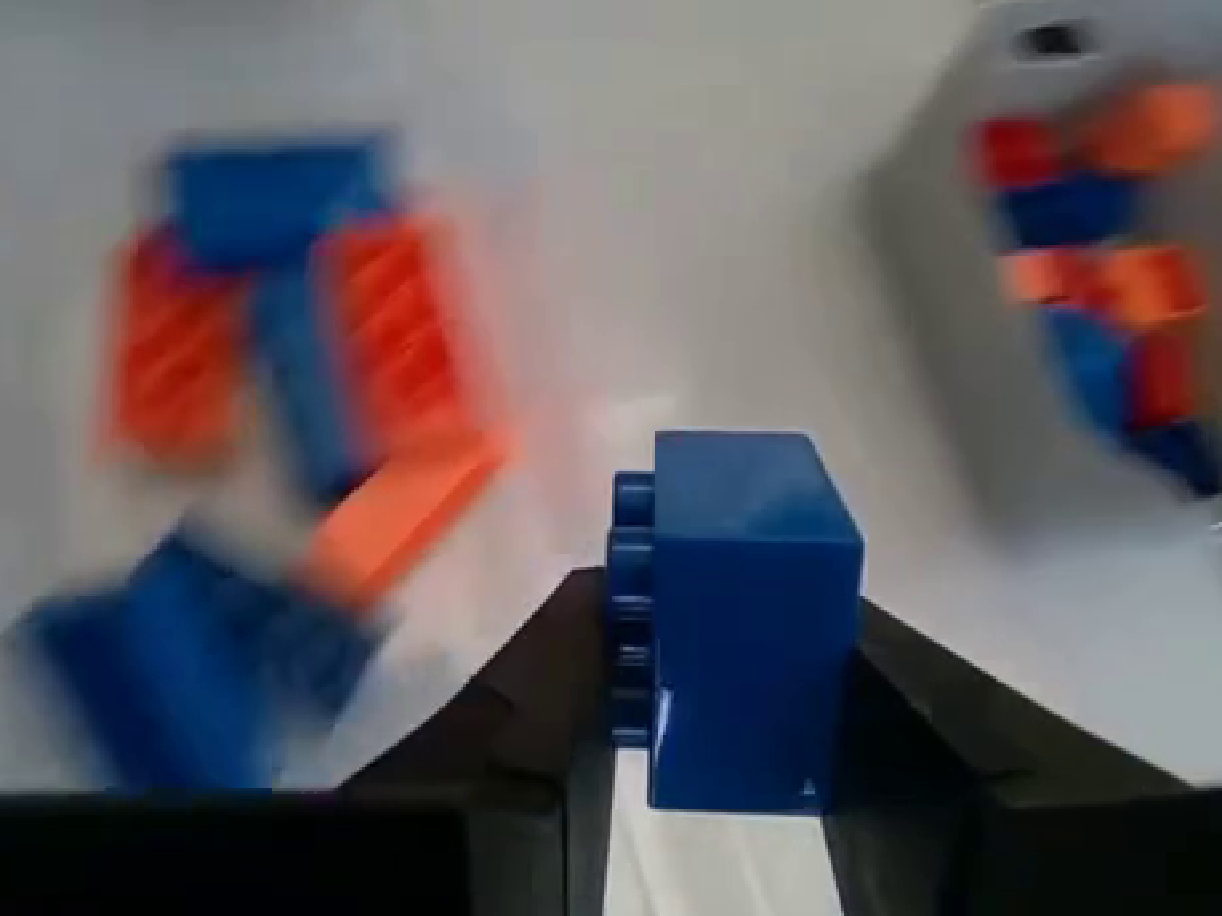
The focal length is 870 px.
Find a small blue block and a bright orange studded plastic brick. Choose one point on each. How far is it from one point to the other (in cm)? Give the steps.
Small blue block: at (302, 350), depth ≈ 23.6 cm
Bright orange studded plastic brick: at (390, 302), depth ≈ 23.9 cm
Difference across the image ≈ 2.7 cm
Depth difference = 23.9 - 23.6 = 0.3 cm
Total distance = sqrt(difference across the image^2 + depth difference^2) = sqrt(2.7^2 + 0.3^2) = 2.7 cm
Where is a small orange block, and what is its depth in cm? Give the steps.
Pixel: (177, 307)
Edge pixels: (170, 461), (181, 257)
Span in the image = sqrt((181 - 170)^2 + (461 - 257)^2) = 204 px
True span ≈ 5.6 cm
Depth = focal length * true span / span in the image = 870 * 5.6 / 204 = 23.9 cm
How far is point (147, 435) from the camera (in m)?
0.232
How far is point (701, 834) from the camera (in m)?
0.270
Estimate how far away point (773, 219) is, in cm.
34.5
